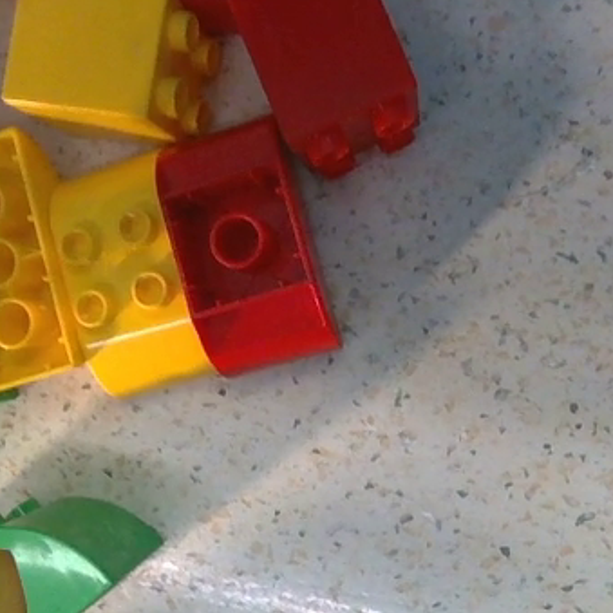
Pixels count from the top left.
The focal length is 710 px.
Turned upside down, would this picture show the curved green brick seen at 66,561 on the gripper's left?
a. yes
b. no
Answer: b.
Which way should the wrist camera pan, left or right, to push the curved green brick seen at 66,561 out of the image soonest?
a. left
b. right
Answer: b.
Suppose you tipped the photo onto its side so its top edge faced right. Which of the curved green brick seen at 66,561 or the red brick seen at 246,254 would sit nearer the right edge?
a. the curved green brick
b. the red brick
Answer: b.
